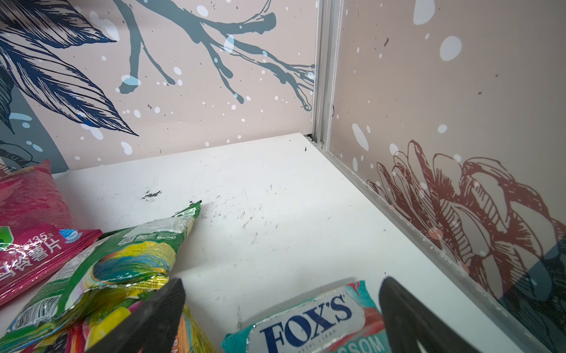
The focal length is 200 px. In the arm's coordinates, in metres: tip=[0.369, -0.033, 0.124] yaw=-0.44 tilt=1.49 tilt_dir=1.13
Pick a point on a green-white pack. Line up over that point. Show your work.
Green-white pack: at (122, 259)
Spot straight below the gripper: below the picture
Offset right in the picture ≈ -0.132 m
Offset up in the picture ≈ 0.053 m
Picture right, in the arm's axes = (cos(yaw), sin(yaw)) = (cos(-0.44), sin(-0.44)) = (0.905, -0.426)
Picture up, in the arm's axes = (-sin(yaw), cos(yaw)) = (0.426, 0.905)
Move = offset right * picture right + offset up * picture up = -0.132 * (0.905, -0.426) + 0.053 * (0.426, 0.905) = (-0.097, 0.104) m
Target = tip + move = (0.369, -0.033) + (-0.097, 0.104) = (0.272, 0.071) m
Distance to move = sqrt((-0.097)^2 + 0.104^2) = 0.142 m
Already lined up (within 0.02 m)? 0.142 >= 0.02, so no
